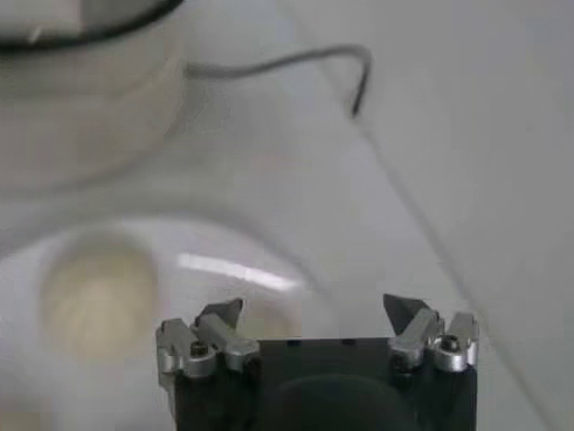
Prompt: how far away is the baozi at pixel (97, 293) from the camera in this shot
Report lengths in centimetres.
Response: 31

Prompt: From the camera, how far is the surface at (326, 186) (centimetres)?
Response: 44

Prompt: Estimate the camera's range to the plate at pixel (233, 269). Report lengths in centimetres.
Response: 34

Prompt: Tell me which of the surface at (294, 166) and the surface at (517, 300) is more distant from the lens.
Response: surface at (294, 166)

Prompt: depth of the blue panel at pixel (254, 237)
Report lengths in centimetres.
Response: Not visible.

